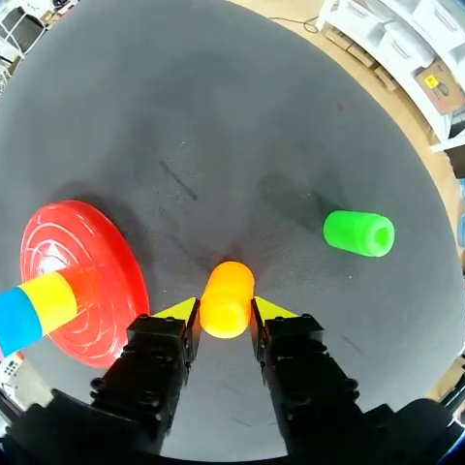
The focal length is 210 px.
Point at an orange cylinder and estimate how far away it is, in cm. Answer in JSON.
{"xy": [227, 299], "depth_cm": 9.5}
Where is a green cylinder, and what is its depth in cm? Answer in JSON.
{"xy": [359, 233], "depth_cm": 9.6}
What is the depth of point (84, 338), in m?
0.134
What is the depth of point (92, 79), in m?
0.137
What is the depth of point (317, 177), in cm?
13.8
